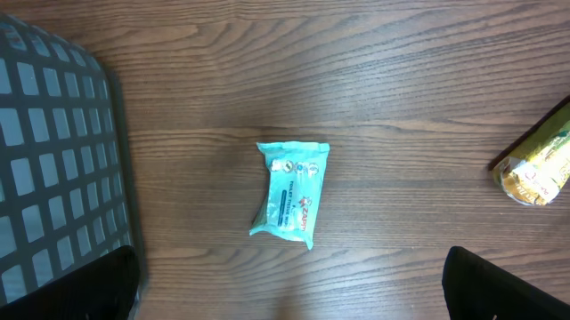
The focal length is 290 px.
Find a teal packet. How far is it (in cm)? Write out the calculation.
Pixel: (296, 159)
Edge pixels: (285, 239), (293, 141)
Apparent span = sqrt((293 - 285)**2 + (239 - 141)**2) = 98 px
Physical span ~ 11.8 cm
Depth = focal length * physical span / apparent span = 290 * 11.8 / 98 = 34.9 cm
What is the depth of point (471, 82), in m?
0.324
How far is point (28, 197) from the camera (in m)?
0.210
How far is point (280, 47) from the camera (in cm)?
33.5
